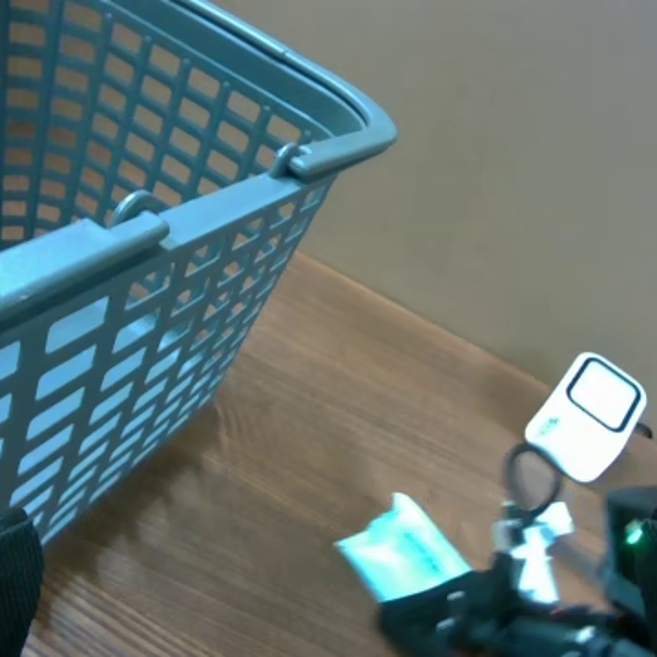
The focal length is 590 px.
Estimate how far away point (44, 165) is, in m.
0.485
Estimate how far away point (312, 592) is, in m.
0.412
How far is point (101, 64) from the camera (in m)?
0.441
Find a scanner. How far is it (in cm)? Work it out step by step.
Location: (592, 418)
Edge pixels: (554, 393), (624, 445)
Size in the image = √((624 − 554)² + (445 − 393)²) = 87 px
Real size ≈ 8.7 cm
Depth = focal length × real size ÷ size in the image = 590 × 8.7 ÷ 87 = 59.0 cm
